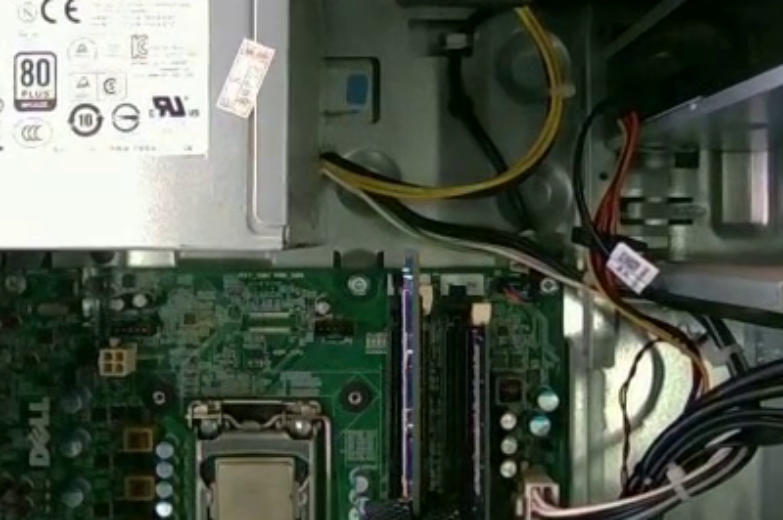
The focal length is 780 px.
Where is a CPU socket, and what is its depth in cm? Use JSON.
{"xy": [257, 464], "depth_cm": 29.0}
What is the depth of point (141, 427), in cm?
29.0
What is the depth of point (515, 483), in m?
0.29
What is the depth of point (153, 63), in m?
0.16
